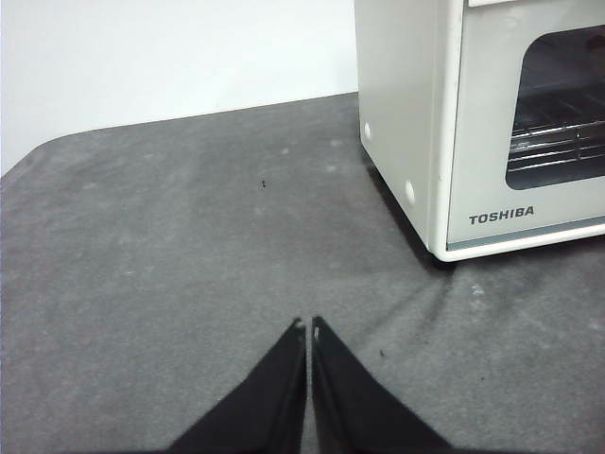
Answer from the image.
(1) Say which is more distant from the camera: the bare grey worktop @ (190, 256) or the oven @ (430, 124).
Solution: It's the bare grey worktop.
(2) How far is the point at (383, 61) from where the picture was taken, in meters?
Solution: 0.316m.
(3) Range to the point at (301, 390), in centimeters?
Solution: 9.7cm.
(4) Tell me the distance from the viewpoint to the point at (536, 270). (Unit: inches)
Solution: Estimated at 11.9in.
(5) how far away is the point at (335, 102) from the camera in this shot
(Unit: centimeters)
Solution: The point at (335, 102) sits about 66.8cm away.
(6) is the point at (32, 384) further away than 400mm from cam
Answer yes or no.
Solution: no
